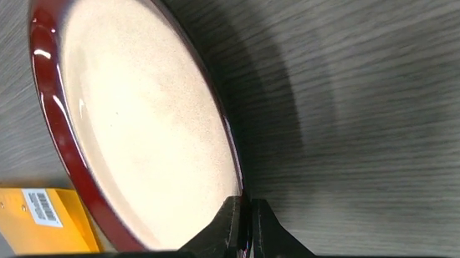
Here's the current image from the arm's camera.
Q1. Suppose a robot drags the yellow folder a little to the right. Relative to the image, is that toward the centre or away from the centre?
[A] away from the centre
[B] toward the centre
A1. [B] toward the centre

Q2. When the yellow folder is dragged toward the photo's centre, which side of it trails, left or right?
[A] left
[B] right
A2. [A] left

